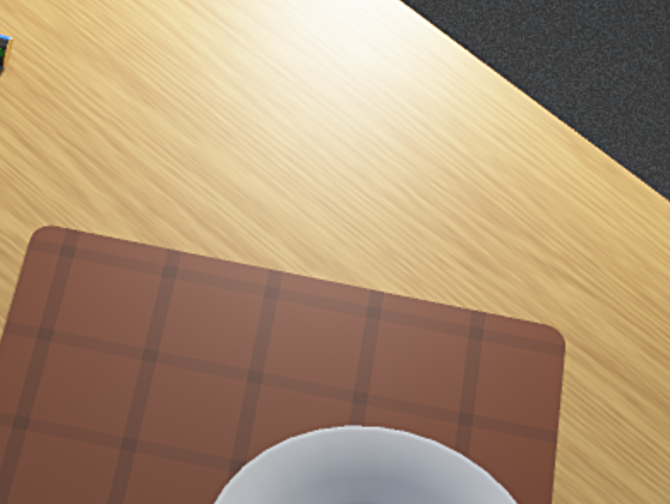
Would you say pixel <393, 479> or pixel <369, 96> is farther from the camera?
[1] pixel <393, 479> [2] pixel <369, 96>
2
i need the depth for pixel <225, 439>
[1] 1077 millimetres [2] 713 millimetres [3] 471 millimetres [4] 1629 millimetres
1
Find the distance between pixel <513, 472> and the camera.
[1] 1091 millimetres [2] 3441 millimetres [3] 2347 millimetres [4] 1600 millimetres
1
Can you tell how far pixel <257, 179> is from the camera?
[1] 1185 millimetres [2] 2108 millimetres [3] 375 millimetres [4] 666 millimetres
1
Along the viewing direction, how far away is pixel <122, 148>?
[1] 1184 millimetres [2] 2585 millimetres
1
